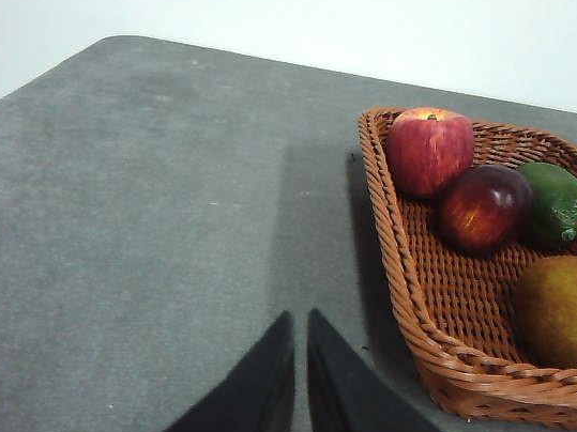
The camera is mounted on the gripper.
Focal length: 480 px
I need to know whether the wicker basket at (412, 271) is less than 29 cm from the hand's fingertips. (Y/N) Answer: Y
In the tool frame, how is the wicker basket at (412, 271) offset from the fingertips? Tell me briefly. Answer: Move 5.3 cm right, 4.1 cm down and 10.6 cm forward.
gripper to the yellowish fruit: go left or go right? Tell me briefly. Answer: Right, I think.
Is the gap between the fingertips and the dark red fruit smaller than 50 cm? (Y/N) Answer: Y
